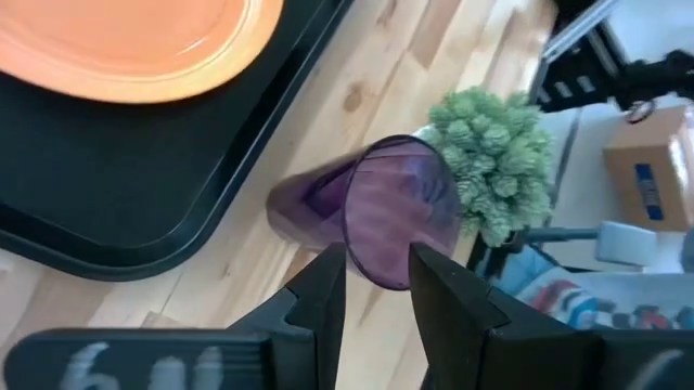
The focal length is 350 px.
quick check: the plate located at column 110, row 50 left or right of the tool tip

Left.

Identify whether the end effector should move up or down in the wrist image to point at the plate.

Up.

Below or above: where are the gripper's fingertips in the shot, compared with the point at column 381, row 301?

Above.

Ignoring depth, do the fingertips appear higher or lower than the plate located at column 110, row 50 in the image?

Lower.

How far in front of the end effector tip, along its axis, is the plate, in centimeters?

Roughly 17.4 centimeters.

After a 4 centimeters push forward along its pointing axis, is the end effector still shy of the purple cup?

Yes.

